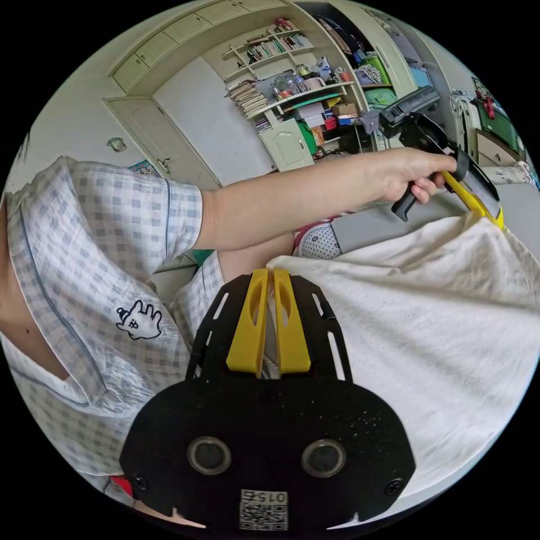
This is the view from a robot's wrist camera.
Let me know the depth of the surface at 311,338. Measure in cm. Just the number.

6.9

Checking: how far is the surface at 284,146 from the surface at 295,356 in cm? Just the number.

177.7

Camera distance of the surface at 307,295 in cm? Just the number.

9.3

